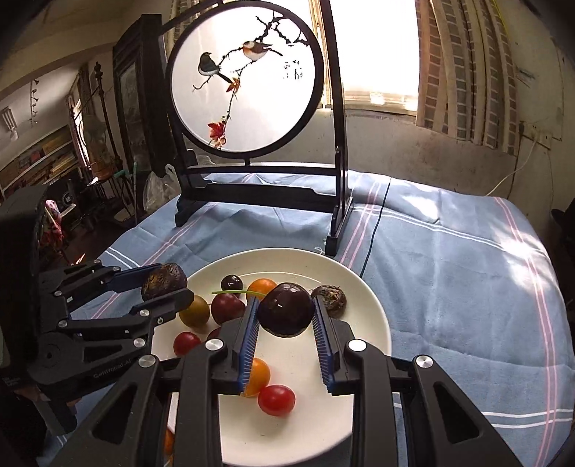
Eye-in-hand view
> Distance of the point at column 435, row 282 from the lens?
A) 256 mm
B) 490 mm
A
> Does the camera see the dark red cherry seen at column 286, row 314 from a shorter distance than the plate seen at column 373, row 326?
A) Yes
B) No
A
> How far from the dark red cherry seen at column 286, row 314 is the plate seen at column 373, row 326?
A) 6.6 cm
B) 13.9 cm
B
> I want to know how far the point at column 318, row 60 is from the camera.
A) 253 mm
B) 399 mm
A
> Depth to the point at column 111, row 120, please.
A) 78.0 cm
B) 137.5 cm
B
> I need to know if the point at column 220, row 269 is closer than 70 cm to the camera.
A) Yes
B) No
A
